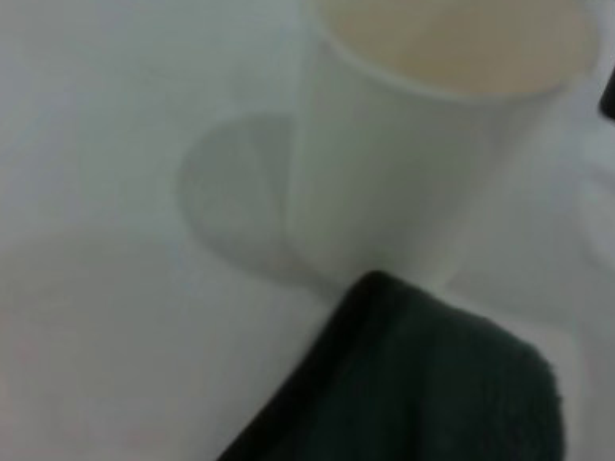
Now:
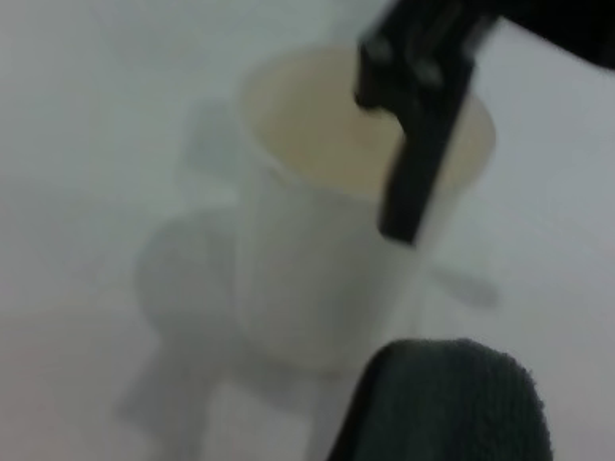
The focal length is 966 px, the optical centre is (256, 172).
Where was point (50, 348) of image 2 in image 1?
[119, 227]
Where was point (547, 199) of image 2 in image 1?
out of view
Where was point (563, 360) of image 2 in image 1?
out of view
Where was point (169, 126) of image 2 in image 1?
[254, 16]
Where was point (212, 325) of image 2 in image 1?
[289, 219]
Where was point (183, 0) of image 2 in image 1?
out of view
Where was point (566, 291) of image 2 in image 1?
out of view
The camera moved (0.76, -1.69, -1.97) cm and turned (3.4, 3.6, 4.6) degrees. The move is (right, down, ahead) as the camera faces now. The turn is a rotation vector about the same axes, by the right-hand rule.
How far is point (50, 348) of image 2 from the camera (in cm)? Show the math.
Same point in image 1: (119, 227)
Lens distortion: small
Without the rotation = (119, 227) rotated by (-3.4, -3.6, -4.6) degrees = (63, 299)
Disparity in y = 299 − 348 = -49 px
Pixels from centre = 299 − 172 = 127 px
Depth = (focal length × move down − pixels from centre × move ahead) / disparity = (966 × (-1.69) − 127 × (-1.97)) / (-49) = (-1632.54 − (-250.19)) / (-49) = -1382.35 / (-49) = 28.2 cm
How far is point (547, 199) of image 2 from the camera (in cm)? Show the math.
Same point in image 1: out of view, so can't triangulate
Estimated depth ≈ 37.7 cm
